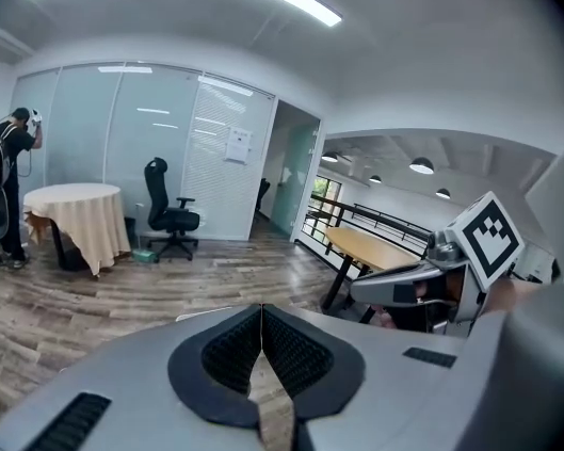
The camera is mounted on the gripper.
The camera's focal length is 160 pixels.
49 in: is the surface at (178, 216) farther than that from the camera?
Yes
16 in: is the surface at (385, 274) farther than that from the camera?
No
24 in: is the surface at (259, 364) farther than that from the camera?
Yes
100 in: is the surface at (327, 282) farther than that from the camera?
No
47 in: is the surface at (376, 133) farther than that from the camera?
Yes
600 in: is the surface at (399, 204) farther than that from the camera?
No
